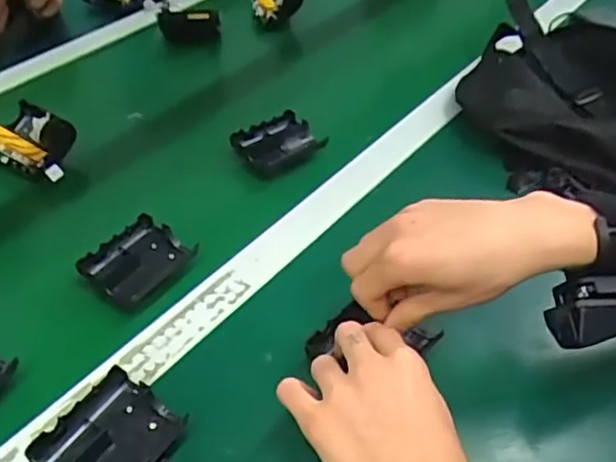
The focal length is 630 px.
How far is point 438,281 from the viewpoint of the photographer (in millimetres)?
410

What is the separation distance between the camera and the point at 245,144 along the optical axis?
2.111 feet

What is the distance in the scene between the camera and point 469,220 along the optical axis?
412 mm

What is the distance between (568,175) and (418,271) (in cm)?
27.8

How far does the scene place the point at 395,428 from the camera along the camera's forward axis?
1.114 feet

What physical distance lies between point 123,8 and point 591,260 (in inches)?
28.98

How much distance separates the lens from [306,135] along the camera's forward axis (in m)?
0.657

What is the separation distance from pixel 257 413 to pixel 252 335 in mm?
67

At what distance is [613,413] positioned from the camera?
449 millimetres

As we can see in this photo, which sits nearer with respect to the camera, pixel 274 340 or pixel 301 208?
pixel 274 340

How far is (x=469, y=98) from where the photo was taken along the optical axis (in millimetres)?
726

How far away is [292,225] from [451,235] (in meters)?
0.204

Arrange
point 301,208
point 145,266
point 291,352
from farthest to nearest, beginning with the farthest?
1. point 301,208
2. point 145,266
3. point 291,352

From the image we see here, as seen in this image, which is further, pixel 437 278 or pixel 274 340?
pixel 274 340

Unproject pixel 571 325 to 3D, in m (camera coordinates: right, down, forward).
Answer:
(0.167, 0.060, 0.412)

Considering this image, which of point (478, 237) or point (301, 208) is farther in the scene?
point (301, 208)

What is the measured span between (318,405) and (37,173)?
1.303 ft

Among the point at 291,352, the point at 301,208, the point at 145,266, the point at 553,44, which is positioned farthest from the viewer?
the point at 553,44

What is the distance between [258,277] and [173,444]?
6.51 inches

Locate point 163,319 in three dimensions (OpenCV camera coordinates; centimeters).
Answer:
(-11.3, 6.9, 48.9)

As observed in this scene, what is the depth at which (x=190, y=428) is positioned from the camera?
1.354 feet

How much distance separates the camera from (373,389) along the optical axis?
0.354 m

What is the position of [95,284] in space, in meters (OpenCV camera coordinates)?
(-0.169, 0.043, 0.495)
